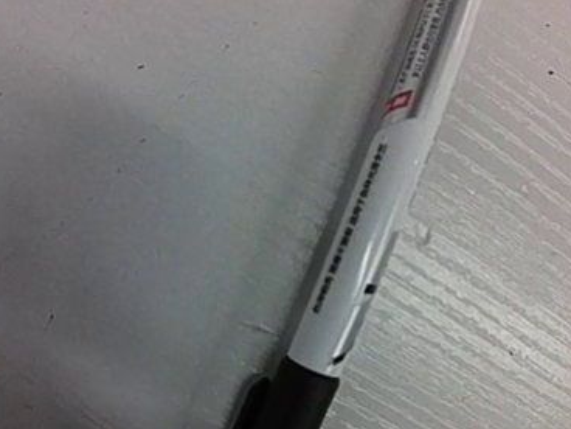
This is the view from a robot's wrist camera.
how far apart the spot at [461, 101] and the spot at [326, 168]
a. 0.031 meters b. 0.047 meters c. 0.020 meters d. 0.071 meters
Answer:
a.
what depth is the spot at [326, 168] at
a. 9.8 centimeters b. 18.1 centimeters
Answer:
a.
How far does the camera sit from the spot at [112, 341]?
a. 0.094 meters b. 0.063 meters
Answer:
a.
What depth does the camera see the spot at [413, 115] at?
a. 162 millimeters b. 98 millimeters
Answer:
b.
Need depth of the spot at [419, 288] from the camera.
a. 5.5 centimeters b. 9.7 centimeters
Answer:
b.
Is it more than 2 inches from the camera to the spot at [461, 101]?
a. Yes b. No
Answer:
a.
